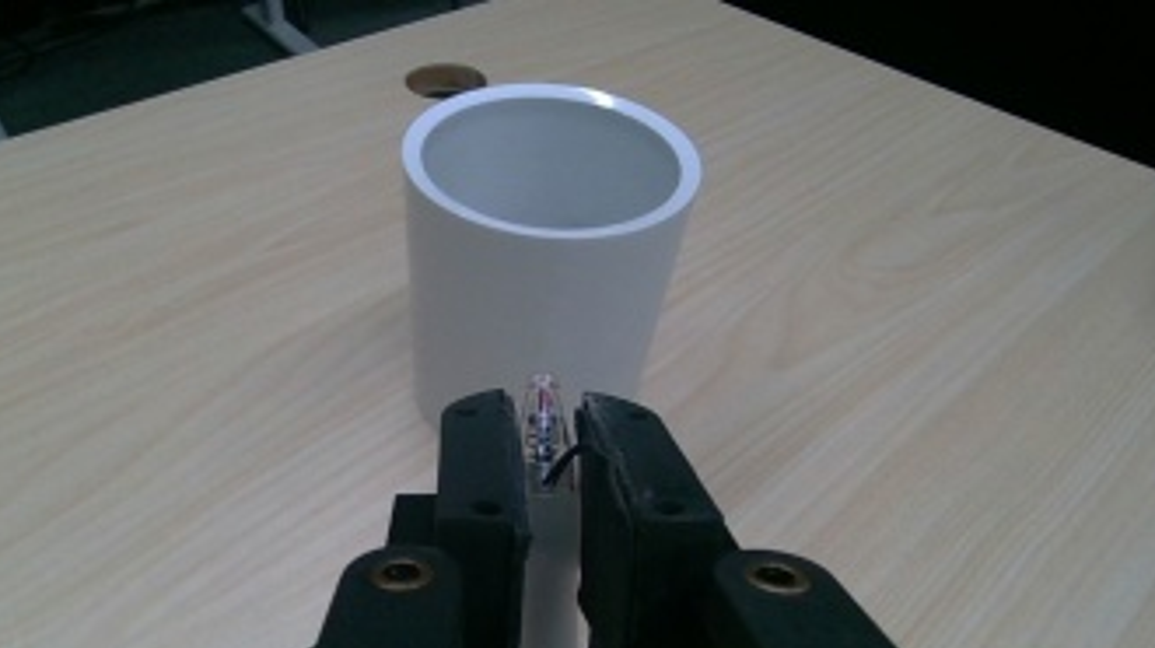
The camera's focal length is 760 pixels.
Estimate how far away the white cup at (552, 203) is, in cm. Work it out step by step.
True span ≈ 9.8 cm
Edges: (547, 87), (561, 384)
Span in pixels = √((561 - 547)² + (384 - 87)²) = 297 px
Distance from the camera = focal length · true span / span in pixels = 760 · 9.8 / 297 = 25.1 cm
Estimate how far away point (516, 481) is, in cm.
8.7
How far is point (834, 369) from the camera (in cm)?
30.1
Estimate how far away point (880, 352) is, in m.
0.310
